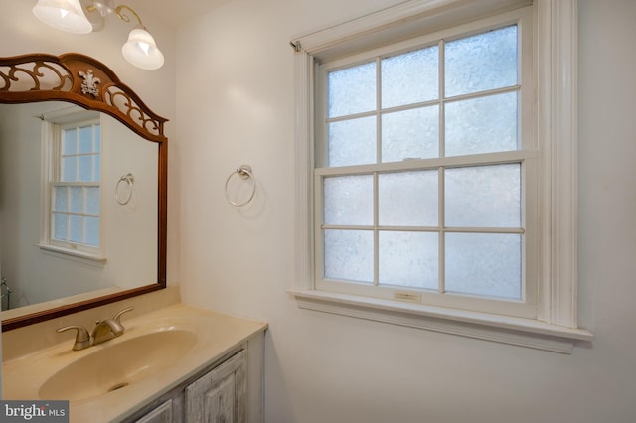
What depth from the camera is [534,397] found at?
958mm

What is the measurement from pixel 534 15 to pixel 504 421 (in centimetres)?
146

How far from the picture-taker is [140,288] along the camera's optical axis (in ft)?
4.80

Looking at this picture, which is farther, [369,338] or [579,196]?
[369,338]

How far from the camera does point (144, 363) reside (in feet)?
4.28

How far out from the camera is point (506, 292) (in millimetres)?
1040

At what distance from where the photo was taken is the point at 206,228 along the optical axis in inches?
62.0

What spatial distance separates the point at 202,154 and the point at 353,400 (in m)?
1.46

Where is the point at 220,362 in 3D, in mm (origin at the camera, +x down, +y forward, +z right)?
(625, 1138, -403)

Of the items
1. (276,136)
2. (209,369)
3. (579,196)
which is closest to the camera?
(579,196)

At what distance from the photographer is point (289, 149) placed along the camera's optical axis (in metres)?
1.33

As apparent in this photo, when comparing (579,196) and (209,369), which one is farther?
(209,369)

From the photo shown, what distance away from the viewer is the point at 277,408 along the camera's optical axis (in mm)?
1363

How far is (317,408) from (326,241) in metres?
0.77

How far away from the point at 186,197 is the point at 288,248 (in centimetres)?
76

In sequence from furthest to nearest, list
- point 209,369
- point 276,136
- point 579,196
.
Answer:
point 276,136
point 209,369
point 579,196

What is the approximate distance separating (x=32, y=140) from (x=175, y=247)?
80 centimetres

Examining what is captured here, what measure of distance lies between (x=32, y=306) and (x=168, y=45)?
4.86 feet

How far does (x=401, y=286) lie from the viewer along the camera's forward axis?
3.89ft

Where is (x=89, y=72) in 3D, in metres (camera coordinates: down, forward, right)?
(-0.62, 1.24, -1.02)

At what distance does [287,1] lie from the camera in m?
1.33

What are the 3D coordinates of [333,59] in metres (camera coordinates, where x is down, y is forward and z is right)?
(-0.73, 1.33, 0.07)

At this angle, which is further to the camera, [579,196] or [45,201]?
[45,201]
